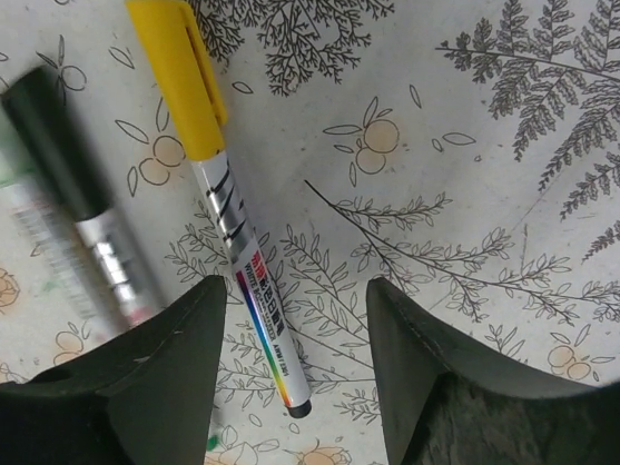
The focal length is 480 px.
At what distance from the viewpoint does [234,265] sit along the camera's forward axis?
0.476ft

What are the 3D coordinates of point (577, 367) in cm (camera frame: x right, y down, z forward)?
(9.6, 4.9, 17.5)

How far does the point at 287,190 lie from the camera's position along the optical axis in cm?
14.3

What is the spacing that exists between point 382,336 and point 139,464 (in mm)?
68

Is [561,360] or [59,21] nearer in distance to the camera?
[59,21]

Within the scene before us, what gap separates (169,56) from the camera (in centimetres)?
11.5

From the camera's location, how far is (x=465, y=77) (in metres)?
0.13

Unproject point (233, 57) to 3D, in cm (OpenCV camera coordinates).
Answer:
(-2.0, -4.7, 12.6)

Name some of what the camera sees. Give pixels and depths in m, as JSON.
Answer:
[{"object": "black-capped pen", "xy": [72, 193], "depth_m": 0.134}, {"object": "yellow-capped white pen", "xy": [213, 193], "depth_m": 0.135}]

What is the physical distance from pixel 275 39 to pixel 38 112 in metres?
0.07

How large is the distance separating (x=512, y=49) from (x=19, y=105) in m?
0.13

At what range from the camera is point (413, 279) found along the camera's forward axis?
0.16 m

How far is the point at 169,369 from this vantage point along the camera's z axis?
3.35 inches

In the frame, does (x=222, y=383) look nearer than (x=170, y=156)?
No

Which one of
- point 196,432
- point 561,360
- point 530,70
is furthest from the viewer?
point 561,360

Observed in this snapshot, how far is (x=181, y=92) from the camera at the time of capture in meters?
0.12

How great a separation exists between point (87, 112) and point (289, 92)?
57 millimetres

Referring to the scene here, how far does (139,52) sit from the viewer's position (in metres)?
0.13
